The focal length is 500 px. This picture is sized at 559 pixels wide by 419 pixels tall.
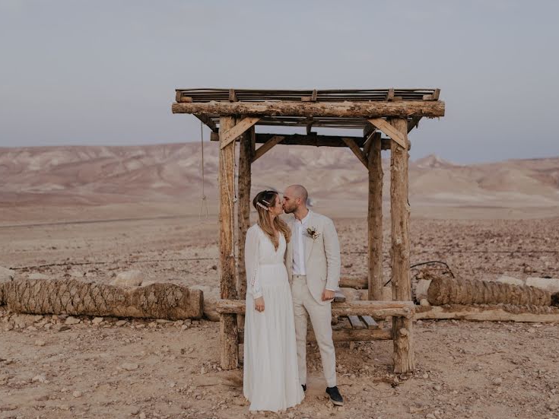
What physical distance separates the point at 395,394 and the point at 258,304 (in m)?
1.94

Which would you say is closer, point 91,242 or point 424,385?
point 424,385

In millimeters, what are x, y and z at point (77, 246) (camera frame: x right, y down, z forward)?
(-7960, 1440, 20117)

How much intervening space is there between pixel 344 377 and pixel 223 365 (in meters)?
1.52

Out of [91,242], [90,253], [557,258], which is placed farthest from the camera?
[91,242]

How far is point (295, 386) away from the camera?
5.24 metres

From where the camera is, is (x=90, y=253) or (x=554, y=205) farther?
(x=554, y=205)

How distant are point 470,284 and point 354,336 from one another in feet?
10.1

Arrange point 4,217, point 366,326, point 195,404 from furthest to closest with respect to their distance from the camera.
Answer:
point 4,217
point 366,326
point 195,404

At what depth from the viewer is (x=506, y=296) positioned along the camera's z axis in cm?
837

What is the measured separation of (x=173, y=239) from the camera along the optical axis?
22.8m

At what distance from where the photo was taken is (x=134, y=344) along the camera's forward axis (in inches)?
288

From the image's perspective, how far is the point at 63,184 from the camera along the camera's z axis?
67638 mm

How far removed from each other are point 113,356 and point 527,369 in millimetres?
5394

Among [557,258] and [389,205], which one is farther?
[389,205]

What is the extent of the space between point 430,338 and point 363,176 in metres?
63.6

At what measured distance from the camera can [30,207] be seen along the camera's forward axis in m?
37.5

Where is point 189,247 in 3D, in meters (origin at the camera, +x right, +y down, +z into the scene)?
(-3.41, 1.45, 19.17)

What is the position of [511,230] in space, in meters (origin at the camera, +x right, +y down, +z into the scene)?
(9.89, 0.88, 20.80)

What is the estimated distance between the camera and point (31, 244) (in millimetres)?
20443

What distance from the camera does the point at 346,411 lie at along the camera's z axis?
5150mm

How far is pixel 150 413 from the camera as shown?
513 centimetres

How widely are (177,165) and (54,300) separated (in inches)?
2861
